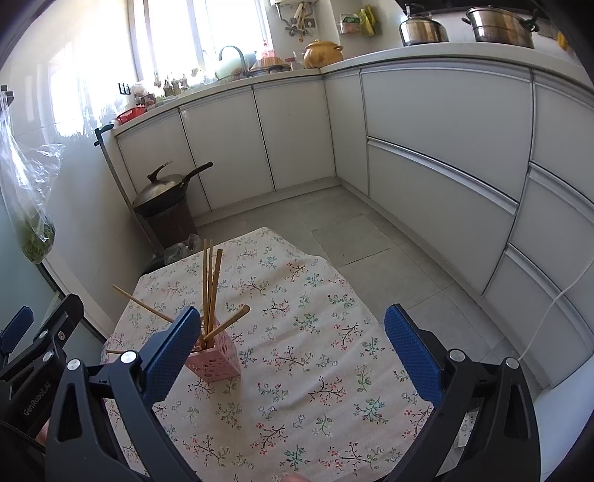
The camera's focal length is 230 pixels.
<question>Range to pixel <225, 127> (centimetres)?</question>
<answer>Around 106.9 centimetres.</answer>
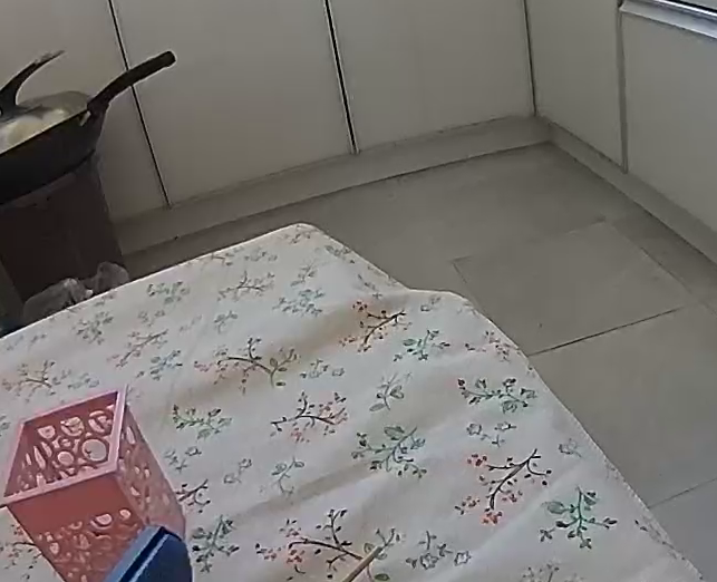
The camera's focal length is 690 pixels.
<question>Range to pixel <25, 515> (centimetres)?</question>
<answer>Around 31.9 centimetres.</answer>
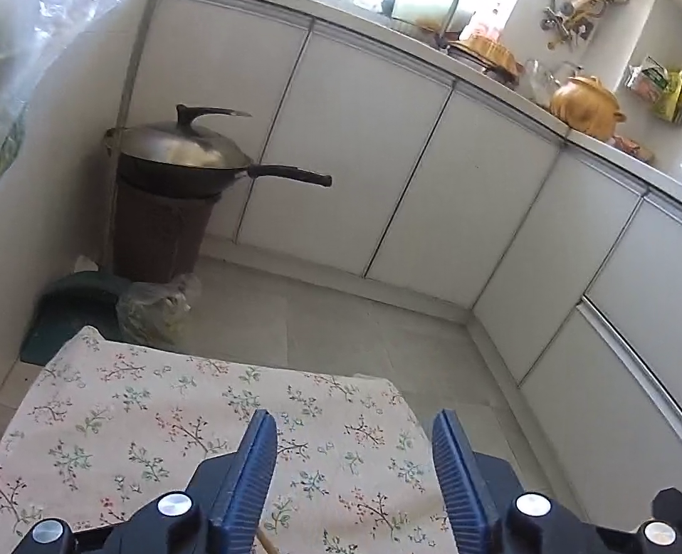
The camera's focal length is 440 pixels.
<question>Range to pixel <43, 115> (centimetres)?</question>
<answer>Around 57.7 centimetres.</answer>
